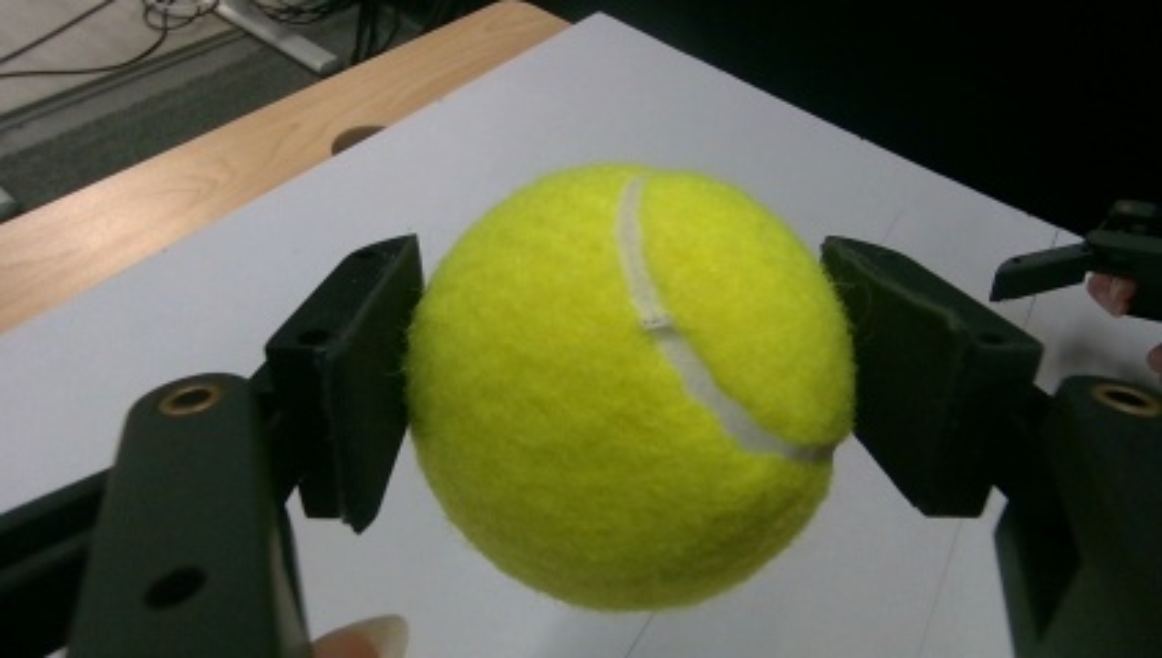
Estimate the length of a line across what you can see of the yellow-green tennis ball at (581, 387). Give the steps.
Real size ≈ 6.5 cm
Edges: (409, 387), (853, 387)
Size in pixels = 853 − 409 = 444 px
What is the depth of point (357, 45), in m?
1.705
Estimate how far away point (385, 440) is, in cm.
8.8
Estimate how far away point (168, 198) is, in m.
0.362
